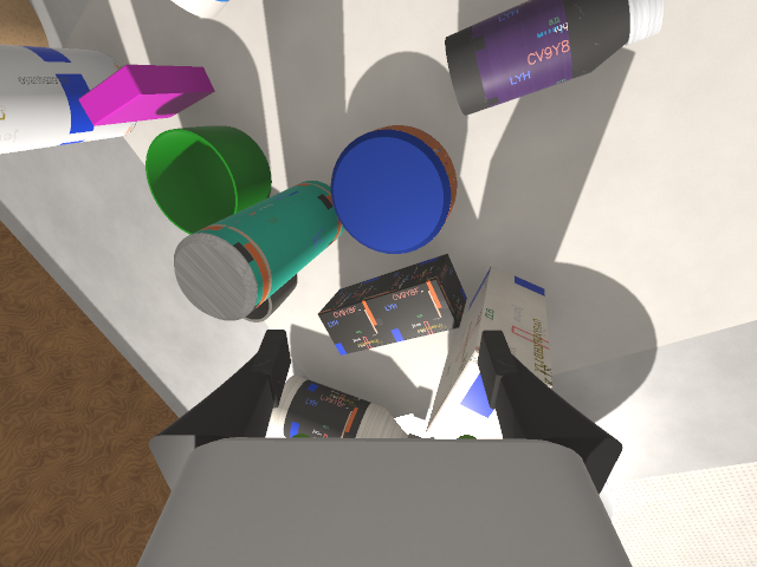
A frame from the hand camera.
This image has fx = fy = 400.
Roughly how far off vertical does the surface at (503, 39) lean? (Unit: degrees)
69

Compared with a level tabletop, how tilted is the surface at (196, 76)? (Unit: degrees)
90

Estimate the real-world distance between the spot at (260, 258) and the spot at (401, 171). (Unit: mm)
106

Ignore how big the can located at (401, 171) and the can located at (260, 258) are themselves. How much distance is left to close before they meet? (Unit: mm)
5

